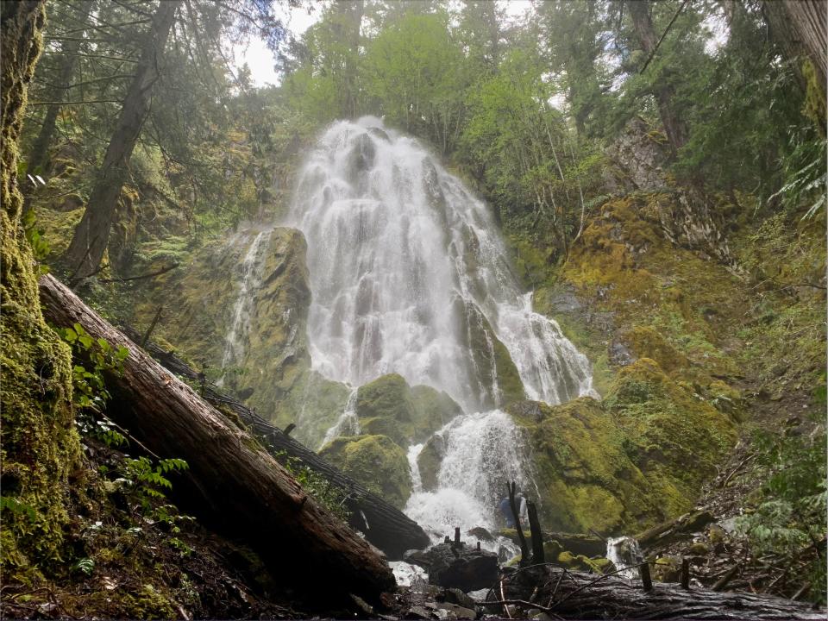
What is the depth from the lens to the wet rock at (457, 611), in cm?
406.6
